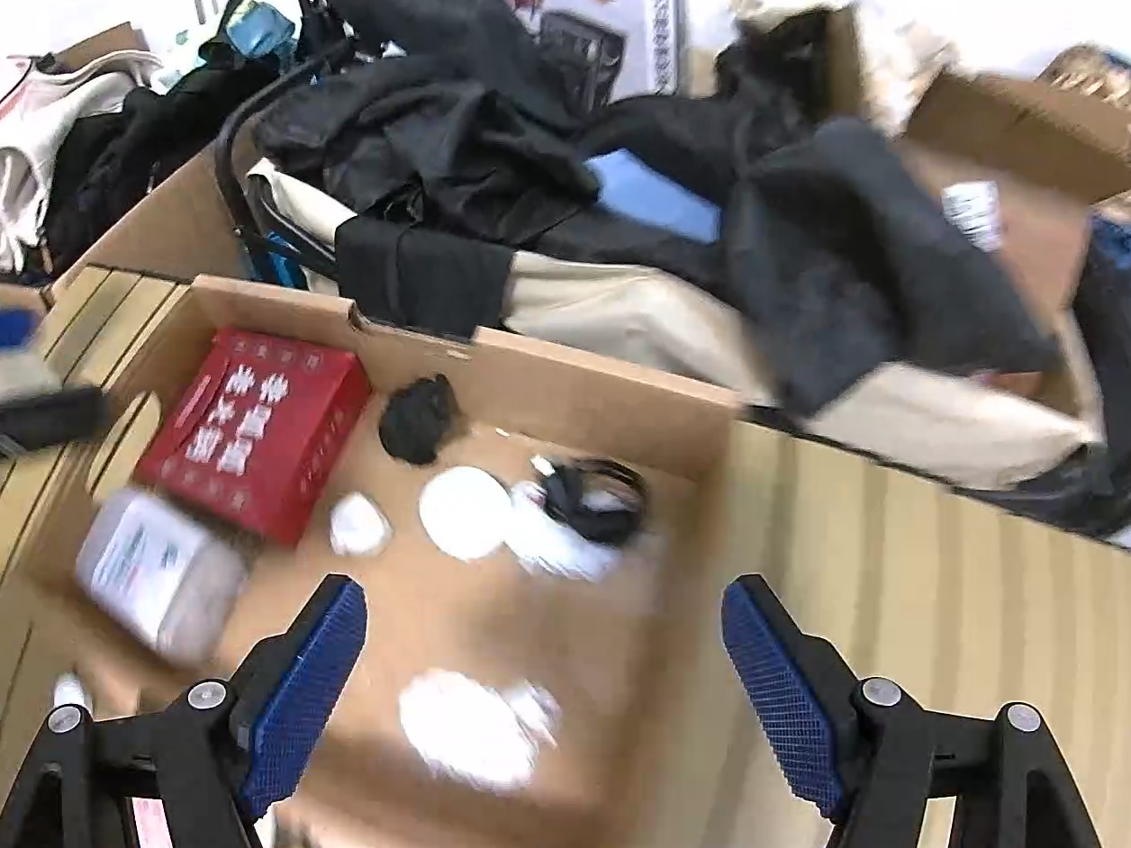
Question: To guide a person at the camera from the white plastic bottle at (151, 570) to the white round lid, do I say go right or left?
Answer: Right

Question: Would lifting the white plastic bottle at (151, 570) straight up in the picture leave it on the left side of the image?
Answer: Yes

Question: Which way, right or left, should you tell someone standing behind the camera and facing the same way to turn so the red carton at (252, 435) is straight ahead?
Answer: Left

